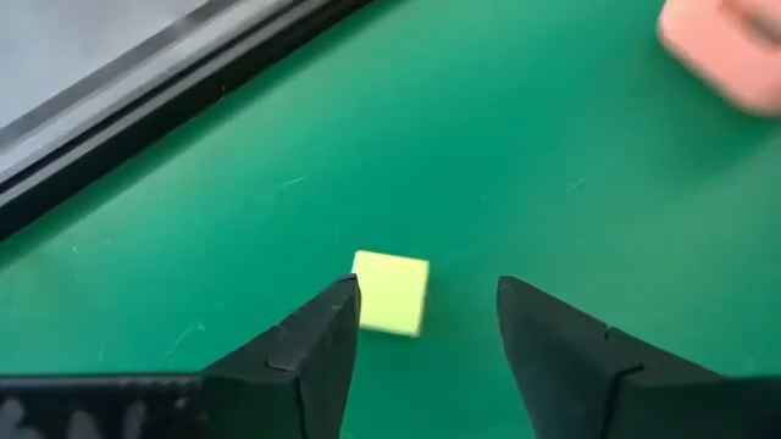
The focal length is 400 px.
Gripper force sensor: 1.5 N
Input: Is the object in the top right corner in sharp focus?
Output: No, it looks blurry.
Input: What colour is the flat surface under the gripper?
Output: The surface is green.
Input: Is the gripper's aim off the lone yellow block near [391, 293] by no more than 50 mm? Reply YES or NO.
Output: YES
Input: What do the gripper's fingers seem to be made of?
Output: Dark plastic or rubber
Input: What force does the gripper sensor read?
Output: The gripper force sensor reads 1.5 N.
